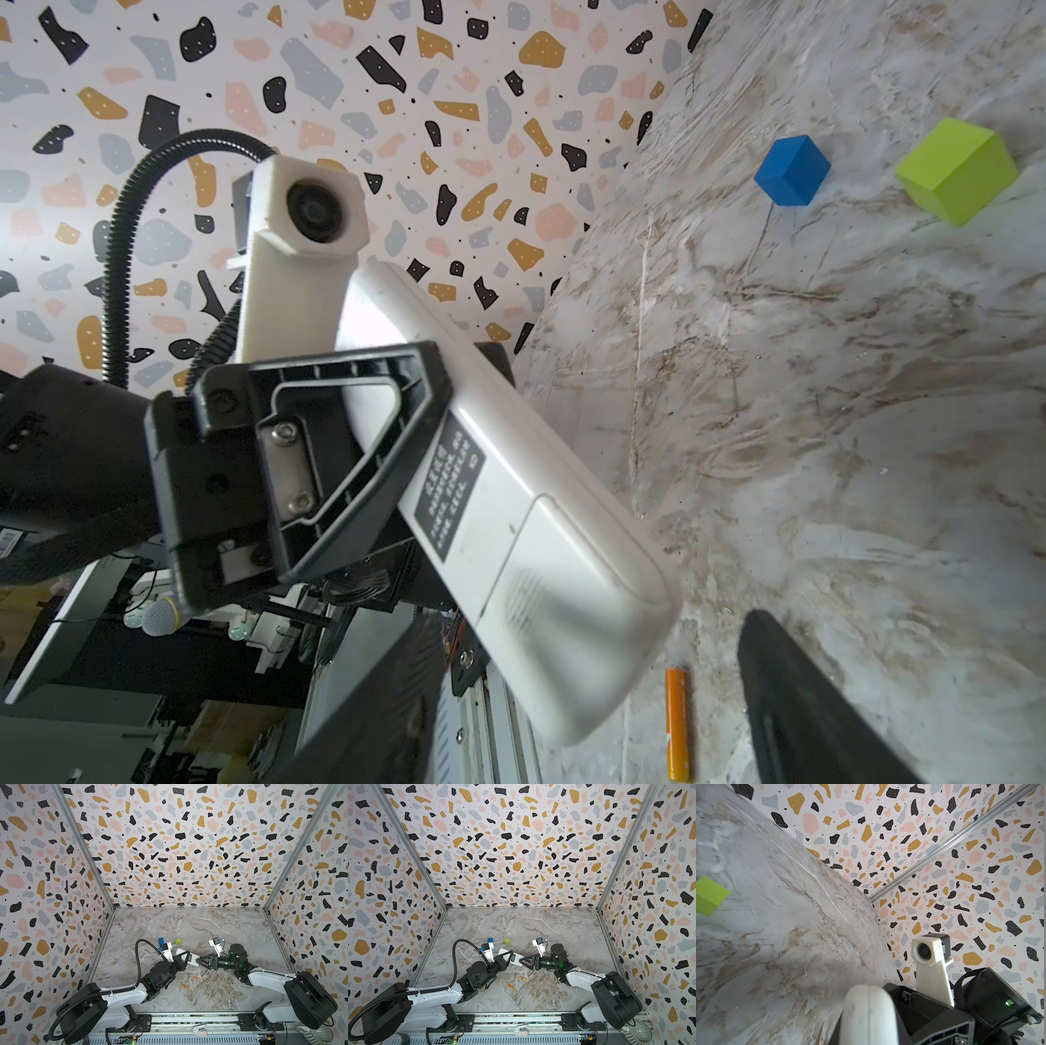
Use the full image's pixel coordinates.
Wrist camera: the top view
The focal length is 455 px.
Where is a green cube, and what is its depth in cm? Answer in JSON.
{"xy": [957, 178], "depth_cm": 20.4}
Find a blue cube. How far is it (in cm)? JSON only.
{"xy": [792, 170], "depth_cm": 29.7}
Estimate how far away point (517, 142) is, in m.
0.648
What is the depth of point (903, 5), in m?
0.317
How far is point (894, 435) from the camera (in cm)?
20.3
